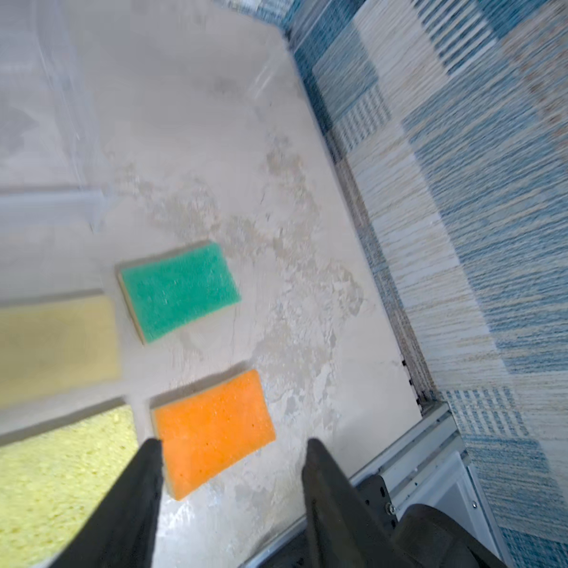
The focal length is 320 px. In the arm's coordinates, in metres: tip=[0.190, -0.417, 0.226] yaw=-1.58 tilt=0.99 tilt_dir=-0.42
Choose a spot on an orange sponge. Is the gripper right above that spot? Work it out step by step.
Orange sponge: pixel (213, 430)
Where the gripper would land: (102, 433)
Error right in the picture: about 0.100 m
Error up in the picture: about 0.001 m
Picture right, in the arm's axes = (cos(yaw), sin(yaw)) = (cos(-1.58), sin(-1.58)) = (-0.009, -1.000)
Picture up, in the arm's axes = (-sin(yaw), cos(yaw)) = (1.000, -0.009)
Move = error right * picture right + error up * picture up = 0.100 * (-0.009, -1.000) + 0.001 * (1.000, -0.009) = (0.000, -0.100) m
Goal = tip + move = (0.190, -0.417) + (0.000, -0.100) = (0.190, -0.517) m
Distance to move = sqrt(0.000^2 + (-0.100)^2) = 0.100 m
Lined up (within 0.02 m)? 0.100 >= 0.02, so no
